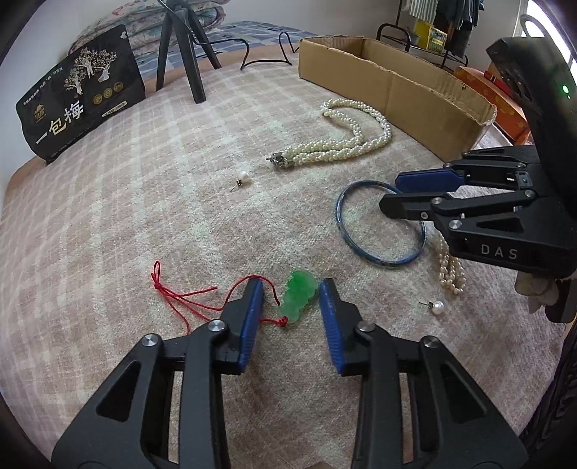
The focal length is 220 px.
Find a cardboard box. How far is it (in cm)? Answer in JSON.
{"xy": [419, 98], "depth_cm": 16.0}
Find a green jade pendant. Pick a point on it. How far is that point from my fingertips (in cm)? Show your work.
Where the fingertips would meet: at (289, 285), depth ≈ 13.1 cm
Green jade pendant: at (301, 285), depth ≈ 11.9 cm
Ahead = object depth - fingertip depth = 11.9 - 13.1 = -1.2 cm
Right of the fingertips ≈ 0.7 cm
Down from the fingertips ≈ -0.3 cm
Distance = √(ahead² + right² + down²) = √((-1.2)² + 0.7² + (-0.3)²) = 1.4 cm
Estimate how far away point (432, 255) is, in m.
0.132
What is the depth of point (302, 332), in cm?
10.8
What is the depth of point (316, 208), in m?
0.148
